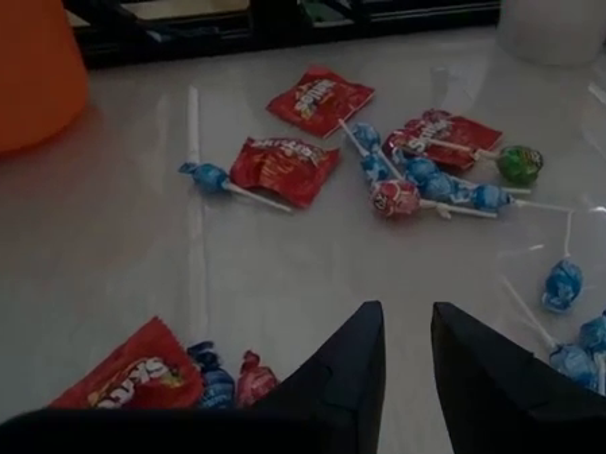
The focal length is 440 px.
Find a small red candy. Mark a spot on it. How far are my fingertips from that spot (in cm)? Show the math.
Where the fingertips would meet: pixel (411, 319), depth ≈ 10.9 cm
Small red candy: pixel (394, 194), depth ≈ 29.3 cm
Forward = object depth - fingertip depth = 29.3 - 10.9 = 18.4 cm
Right of the fingertips ≈ 0.6 cm
Down from the fingertips ≈ -5.2 cm
Straight-line distance = √(forward² + right² + down²) = √(18.4² + 0.6² + (-5.2)²) = 19.1 cm
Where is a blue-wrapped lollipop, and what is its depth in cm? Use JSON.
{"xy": [601, 338], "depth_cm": 22.8}
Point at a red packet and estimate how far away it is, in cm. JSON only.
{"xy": [145, 377], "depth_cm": 20.2}
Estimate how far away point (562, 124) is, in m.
0.39
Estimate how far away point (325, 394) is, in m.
0.06
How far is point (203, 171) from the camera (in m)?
0.32
